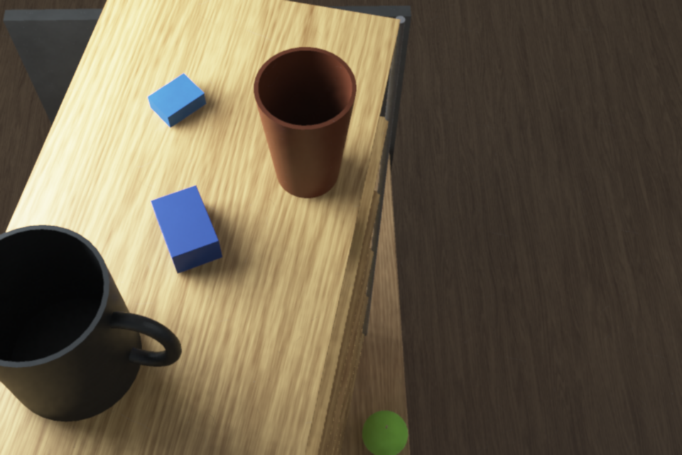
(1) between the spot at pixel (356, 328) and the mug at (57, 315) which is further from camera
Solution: The spot at pixel (356, 328)
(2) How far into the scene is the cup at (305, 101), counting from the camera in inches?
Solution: Approximately 24.8 in
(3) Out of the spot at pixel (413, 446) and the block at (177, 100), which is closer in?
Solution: The block at (177, 100)
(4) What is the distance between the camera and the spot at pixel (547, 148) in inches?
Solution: Approximately 105.2 in
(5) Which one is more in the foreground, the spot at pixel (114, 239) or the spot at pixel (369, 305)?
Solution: The spot at pixel (114, 239)
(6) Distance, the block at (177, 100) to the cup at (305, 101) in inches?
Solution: Approximately 4.4 in
